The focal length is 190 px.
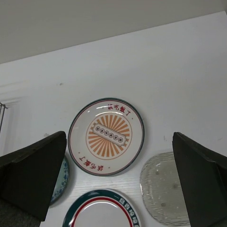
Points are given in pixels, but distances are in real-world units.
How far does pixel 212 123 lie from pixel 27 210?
1.394ft

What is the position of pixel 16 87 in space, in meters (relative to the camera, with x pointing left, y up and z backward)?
(0.325, 0.085, -0.640)

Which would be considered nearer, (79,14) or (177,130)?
(177,130)

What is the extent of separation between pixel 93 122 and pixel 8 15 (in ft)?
1.224

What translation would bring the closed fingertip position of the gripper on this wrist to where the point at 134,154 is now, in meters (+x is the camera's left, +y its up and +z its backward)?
(-0.047, -0.080, -0.293)

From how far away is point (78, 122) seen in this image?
1.668ft

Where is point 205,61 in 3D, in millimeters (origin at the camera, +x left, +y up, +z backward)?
(-246, 141, -481)

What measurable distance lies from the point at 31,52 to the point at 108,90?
33.5cm

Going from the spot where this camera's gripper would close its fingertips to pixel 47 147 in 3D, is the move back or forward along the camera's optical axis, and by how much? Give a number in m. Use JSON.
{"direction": "back", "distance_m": 0.032}

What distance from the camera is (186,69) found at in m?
0.488

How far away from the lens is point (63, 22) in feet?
1.795

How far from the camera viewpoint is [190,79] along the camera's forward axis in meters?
0.475

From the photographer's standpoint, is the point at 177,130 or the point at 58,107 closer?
the point at 177,130

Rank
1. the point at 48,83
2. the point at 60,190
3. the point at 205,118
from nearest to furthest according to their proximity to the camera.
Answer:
the point at 205,118 → the point at 60,190 → the point at 48,83

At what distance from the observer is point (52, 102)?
575mm

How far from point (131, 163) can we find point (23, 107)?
394 mm

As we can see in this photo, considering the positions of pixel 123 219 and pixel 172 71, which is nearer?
pixel 123 219

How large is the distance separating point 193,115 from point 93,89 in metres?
0.284

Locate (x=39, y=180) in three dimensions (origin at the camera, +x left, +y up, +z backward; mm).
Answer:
(42, -38, -108)

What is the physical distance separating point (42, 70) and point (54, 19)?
17.6 centimetres

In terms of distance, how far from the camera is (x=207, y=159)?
0.085m

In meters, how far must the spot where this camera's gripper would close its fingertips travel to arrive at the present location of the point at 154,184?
0.305

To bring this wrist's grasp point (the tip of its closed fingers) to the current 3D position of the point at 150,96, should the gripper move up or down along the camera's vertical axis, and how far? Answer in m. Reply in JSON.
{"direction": "up", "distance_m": 0.063}

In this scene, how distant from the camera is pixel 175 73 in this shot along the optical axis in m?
0.493

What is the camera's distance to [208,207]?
82 mm

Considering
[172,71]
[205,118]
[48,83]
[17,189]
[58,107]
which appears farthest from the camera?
[48,83]

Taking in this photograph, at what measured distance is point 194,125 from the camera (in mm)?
429
